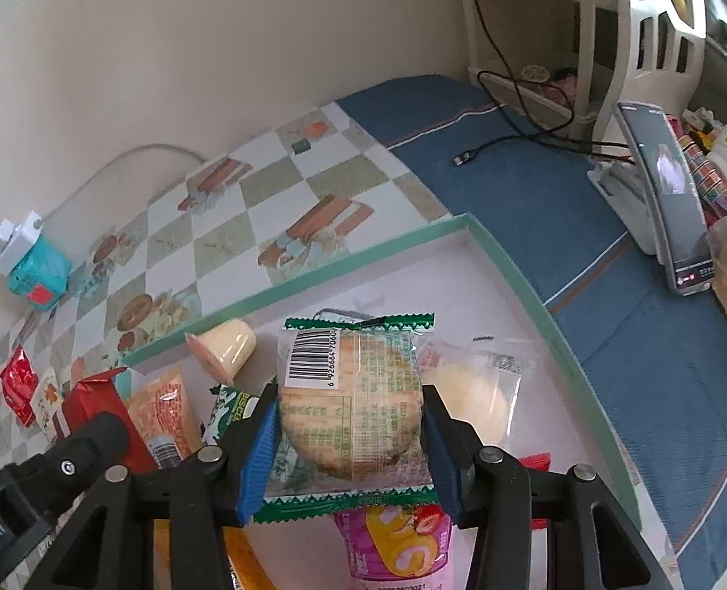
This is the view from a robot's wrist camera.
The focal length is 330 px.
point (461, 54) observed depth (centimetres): 42.1
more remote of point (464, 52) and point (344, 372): point (464, 52)
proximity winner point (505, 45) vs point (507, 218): point (507, 218)
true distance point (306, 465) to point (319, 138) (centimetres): 35.4
